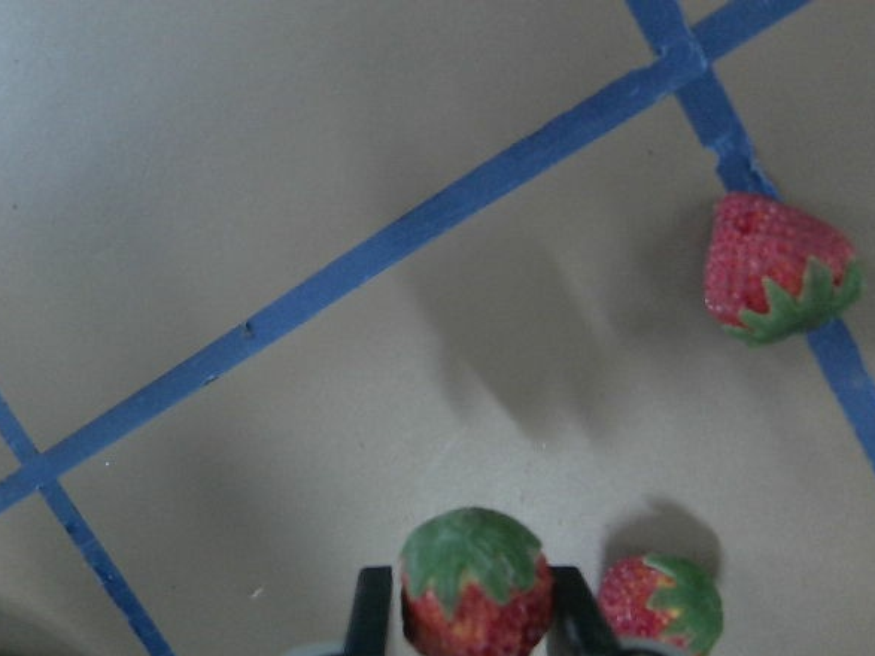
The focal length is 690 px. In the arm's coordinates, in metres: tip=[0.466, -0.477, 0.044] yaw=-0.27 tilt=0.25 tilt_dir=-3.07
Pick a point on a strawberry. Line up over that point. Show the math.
Strawberry: at (474, 597)
Where the gripper would land: (469, 609)
Error right in the image ~ 0.004 m
Error up in the image ~ 0.016 m
Image right, in the arm's axes = (cos(yaw), sin(yaw)) = (cos(-0.27), sin(-0.27)) = (0.964, -0.267)
Image up, in the arm's axes = (-sin(yaw), cos(yaw)) = (0.267, 0.964)
Move = error right * image right + error up * image up = 0.004 * (0.964, -0.267) + 0.016 * (0.267, 0.964) = (0.008, 0.014) m
Target = tip + move = (0.466, -0.477) + (0.008, 0.014) = (0.474, -0.463) m
Distance to move = sqrt(0.008**2 + 0.014**2) = 0.016 m
Lined up already (within 0.02 m)? 0.016 < 0.02, so yes
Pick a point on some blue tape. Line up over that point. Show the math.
Blue tape: at (430, 225)
Where the gripper would land: (469, 609)
Error right in the image ~ -0.018 m
Error up in the image ~ 0.087 m
Image right, in the arm's axes = (cos(yaw), sin(yaw)) = (cos(-0.27), sin(-0.27)) = (0.964, -0.267)
Image up, in the arm's axes = (-sin(yaw), cos(yaw)) = (0.267, 0.964)
Move = error right * image right + error up * image up = -0.018 * (0.964, -0.267) + 0.087 * (0.267, 0.964) = (0.006, 0.089) m
Target = tip + move = (0.466, -0.477) + (0.006, 0.089) = (0.472, -0.388) m
Distance to move = sqrt(0.006**2 + 0.089**2) = 0.089 m
Lined up already (within 0.02 m)? 0.089 >= 0.02, so no
